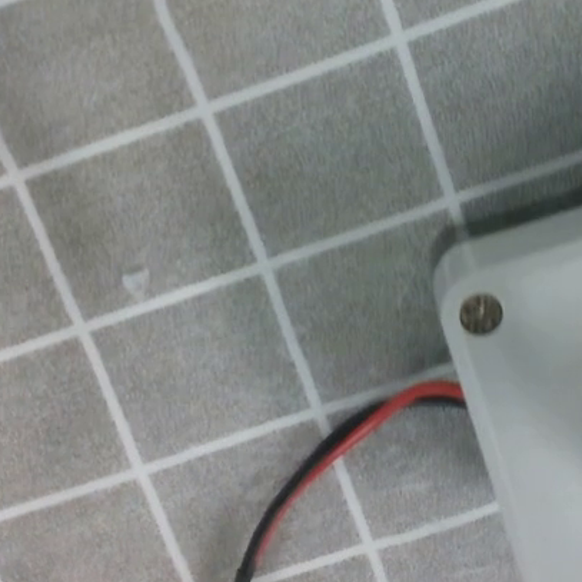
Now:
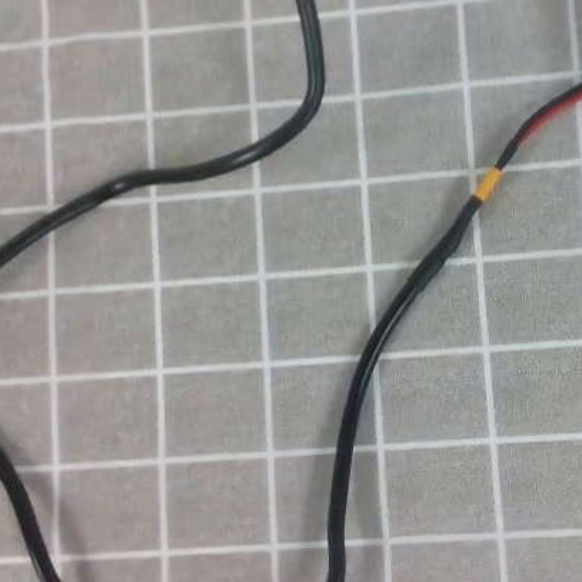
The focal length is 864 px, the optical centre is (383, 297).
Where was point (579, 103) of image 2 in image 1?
[338, 461]
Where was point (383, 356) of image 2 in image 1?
out of view
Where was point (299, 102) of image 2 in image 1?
out of view
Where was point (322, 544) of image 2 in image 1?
out of view
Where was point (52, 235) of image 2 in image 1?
out of view
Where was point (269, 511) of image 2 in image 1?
out of view
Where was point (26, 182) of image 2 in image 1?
out of view
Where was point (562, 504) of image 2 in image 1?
out of view
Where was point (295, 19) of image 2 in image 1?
out of view
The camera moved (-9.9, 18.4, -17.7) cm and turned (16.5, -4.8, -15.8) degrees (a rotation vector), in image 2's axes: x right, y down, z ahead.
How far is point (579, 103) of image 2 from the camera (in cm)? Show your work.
In image 1: (338, 461)
Lens distortion: small
Corrected for the turn = (338, 461) rotated by (-16.5, 4.8, 15.8) degrees = (325, 727)
Disparity in y = 727 - 103 = 624 px
Pixels from centre = 727 - 297 = 430 px
Depth = (focal length * move down - pixels from centre * move ahead) / disparity = (864 * 18.4 - 430 * (-17.7)) / 624 = (15897.6 - (-7611)) / 624 = 23508.6 / 624 = 37.7 cm
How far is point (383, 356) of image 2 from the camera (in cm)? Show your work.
In image 1: out of view, so can't triangulate
Estimated depth ≈ 37.6 cm
